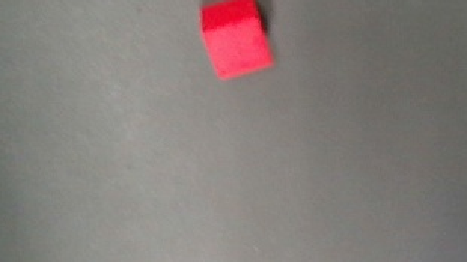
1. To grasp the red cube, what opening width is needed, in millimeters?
34 mm
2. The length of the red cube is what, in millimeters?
48 mm
